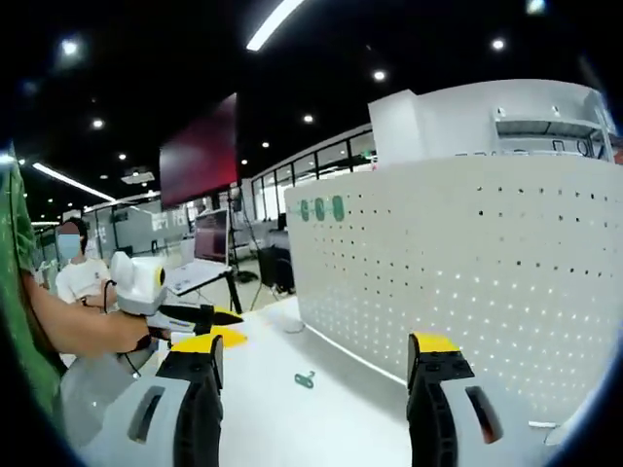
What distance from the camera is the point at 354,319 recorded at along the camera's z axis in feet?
1.21

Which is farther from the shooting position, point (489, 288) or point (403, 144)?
point (403, 144)

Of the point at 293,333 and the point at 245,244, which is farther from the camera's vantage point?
the point at 245,244

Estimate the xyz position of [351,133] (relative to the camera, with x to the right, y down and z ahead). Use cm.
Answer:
(73.3, -213.9, 367.3)

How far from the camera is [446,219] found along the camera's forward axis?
0.20 metres

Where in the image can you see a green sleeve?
(18, 292)

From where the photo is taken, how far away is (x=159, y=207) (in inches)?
174.64

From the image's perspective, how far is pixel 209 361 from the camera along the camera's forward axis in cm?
7.5

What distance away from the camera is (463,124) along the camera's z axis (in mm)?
1710

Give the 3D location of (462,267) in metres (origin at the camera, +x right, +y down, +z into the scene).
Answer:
(0.173, 0.031, 0.195)

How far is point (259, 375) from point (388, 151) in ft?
9.08

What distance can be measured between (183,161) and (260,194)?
17.511 feet

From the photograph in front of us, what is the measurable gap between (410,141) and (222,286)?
3437 millimetres

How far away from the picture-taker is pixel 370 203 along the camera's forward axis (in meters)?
0.29

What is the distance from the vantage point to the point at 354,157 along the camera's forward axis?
12.501ft

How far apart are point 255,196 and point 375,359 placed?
6.14 metres

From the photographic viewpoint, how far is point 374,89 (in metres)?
2.62

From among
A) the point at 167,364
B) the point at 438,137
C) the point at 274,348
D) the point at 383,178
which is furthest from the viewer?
the point at 438,137
